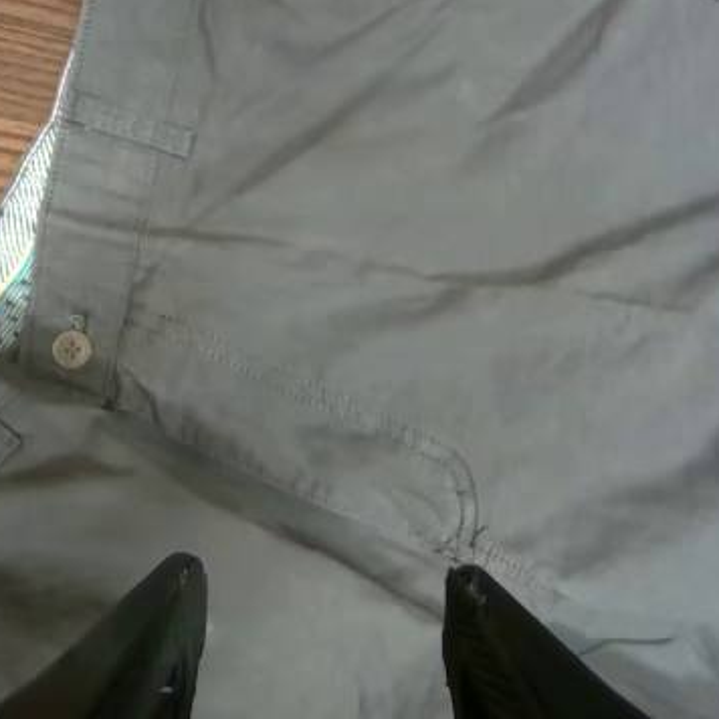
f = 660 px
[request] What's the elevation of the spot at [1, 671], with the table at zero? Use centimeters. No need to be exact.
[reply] Around 6 cm.
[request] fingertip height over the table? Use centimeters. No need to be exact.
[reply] Around 19 cm.
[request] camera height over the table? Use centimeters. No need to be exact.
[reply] Around 28 cm.
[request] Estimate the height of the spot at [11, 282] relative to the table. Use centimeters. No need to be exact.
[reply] Around 0 cm.
